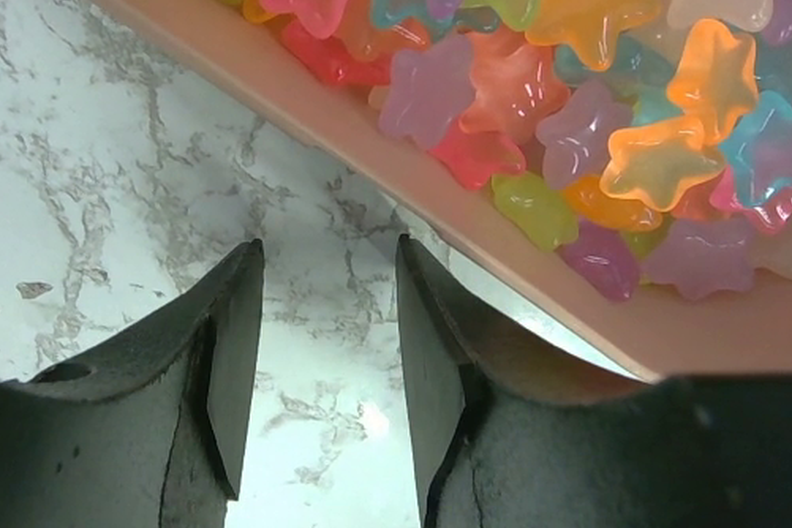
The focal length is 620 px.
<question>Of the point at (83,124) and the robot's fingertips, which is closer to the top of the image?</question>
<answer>the point at (83,124)</answer>
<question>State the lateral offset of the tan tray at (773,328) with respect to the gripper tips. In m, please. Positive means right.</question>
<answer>+0.091</answer>
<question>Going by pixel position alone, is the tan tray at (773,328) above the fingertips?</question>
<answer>no</answer>
